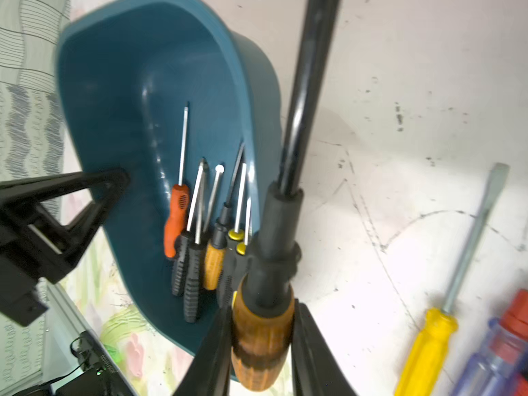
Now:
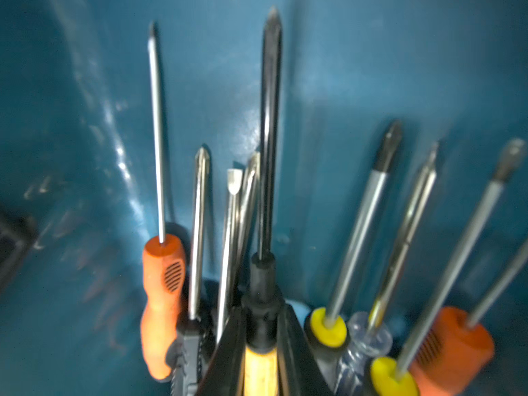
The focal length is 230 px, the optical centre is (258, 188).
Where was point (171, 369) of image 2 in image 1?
[175, 252]
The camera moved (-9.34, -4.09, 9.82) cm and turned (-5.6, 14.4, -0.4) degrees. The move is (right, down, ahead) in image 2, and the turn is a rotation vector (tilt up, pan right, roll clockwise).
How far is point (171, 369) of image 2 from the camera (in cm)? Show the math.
In image 1: (175, 252)
Lens distortion: small, but non-square pixels can throw off triangulation
Depth ≈ 11.0 cm
